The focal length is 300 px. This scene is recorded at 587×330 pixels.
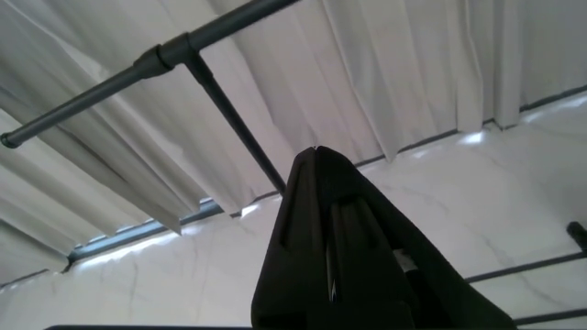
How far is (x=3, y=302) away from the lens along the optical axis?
225.0 centimetres

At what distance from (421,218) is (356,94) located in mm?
617

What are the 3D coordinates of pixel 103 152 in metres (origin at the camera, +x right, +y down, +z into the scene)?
(-0.962, -0.084, 1.482)

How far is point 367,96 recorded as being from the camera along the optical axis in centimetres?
134.8

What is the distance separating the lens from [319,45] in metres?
1.206

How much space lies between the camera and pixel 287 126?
4.798ft

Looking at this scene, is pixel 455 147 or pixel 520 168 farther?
pixel 455 147

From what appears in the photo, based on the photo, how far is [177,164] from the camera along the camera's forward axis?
5.316 feet

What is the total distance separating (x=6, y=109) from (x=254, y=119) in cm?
104.6

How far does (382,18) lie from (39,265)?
8.705ft

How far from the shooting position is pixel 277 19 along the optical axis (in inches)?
43.20

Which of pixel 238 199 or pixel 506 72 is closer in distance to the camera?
pixel 506 72

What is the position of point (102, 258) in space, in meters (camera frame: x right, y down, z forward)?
(-1.346, 0.634, 2.062)

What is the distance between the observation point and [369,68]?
1.282 meters

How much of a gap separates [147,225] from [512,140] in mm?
2141

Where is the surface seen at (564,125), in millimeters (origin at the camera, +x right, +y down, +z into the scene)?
(1191, -195, 1286)

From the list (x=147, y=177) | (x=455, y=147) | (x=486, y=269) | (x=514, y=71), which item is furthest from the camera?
(x=147, y=177)

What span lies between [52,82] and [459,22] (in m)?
1.687

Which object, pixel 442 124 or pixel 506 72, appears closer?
pixel 506 72

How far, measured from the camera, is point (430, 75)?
132.5cm

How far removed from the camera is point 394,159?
1.551 metres

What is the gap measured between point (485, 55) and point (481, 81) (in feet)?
0.360

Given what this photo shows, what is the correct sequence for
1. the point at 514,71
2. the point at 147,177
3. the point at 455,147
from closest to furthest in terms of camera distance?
the point at 514,71, the point at 455,147, the point at 147,177
